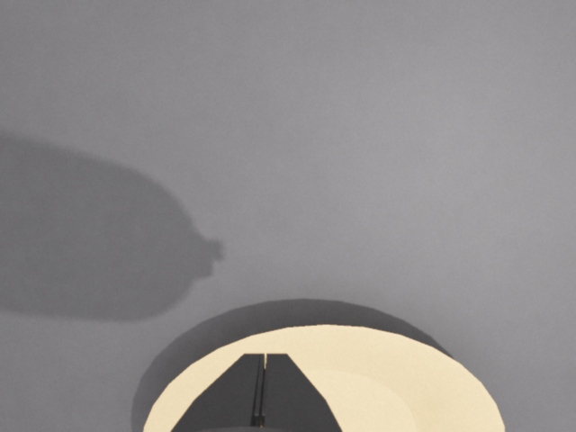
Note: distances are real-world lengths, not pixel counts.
Between the point at (336,68) and the point at (120,10), the distance is 102 mm.
Along the camera's viewing axis, the point at (172,301) is 230 mm out.
The point at (158,144) has a depth from the camera of 192 mm.
The image puts the point at (336,68) at a depth of 177 mm.
